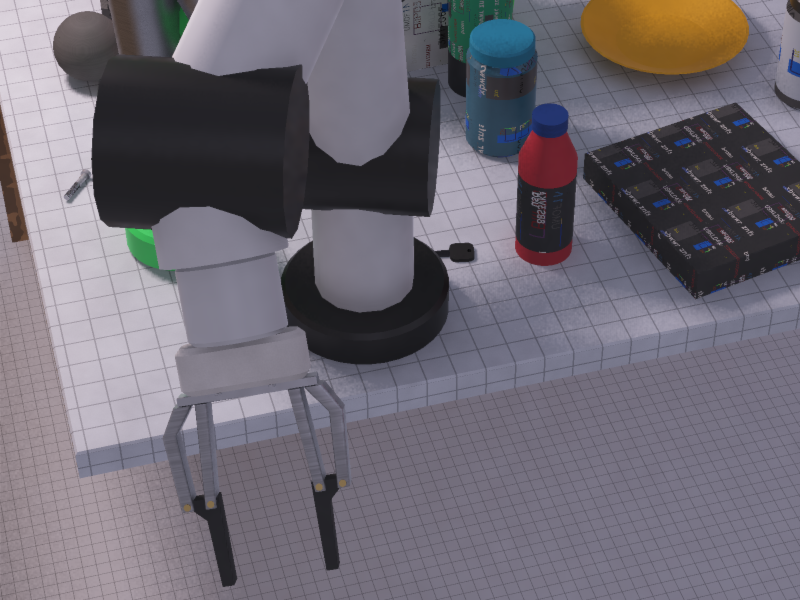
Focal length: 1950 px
Camera distance of the key seen at x=459, y=252?
5.5 ft
Camera distance of the plate seen at x=665, y=33?
6.3 ft
Camera distance of the bolt seen at x=78, y=183?
5.8 ft
Camera distance of the bottle seen at x=546, y=189?
5.3 ft
